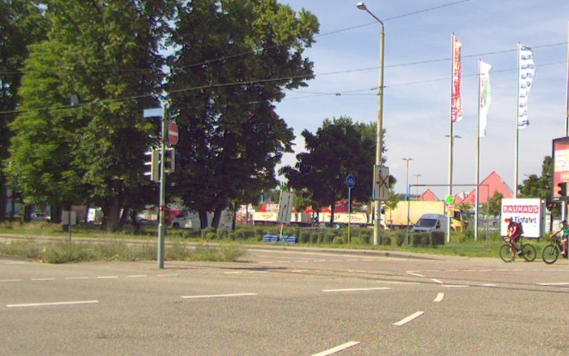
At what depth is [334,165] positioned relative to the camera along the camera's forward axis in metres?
52.4

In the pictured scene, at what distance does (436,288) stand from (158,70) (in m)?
34.2

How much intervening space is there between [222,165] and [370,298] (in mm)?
37731

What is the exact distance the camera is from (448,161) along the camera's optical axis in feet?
123

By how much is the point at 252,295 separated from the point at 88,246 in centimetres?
1153

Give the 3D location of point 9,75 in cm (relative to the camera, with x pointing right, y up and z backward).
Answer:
(-2408, 860, -5832)

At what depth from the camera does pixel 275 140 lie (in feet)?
166

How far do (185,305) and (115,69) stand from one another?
112 ft

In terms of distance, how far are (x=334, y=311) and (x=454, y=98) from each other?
29552mm

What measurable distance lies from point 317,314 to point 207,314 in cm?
158

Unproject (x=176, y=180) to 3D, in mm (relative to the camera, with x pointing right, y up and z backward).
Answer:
(-7772, -171, -47005)

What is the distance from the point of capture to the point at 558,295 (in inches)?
468

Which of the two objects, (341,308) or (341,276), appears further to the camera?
(341,276)

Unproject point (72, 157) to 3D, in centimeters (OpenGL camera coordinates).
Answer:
(-1398, 125, -4355)

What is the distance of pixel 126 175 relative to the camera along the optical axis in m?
43.2

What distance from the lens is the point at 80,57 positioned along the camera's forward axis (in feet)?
141

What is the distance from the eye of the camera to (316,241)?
30.4 meters

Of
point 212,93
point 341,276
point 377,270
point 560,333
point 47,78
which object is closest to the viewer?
point 560,333

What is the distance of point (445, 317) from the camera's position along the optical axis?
29.6 feet

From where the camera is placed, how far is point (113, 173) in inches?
1678

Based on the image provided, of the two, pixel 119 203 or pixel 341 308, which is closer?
pixel 341 308

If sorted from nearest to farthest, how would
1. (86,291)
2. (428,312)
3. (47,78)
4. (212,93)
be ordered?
(428,312) → (86,291) → (212,93) → (47,78)
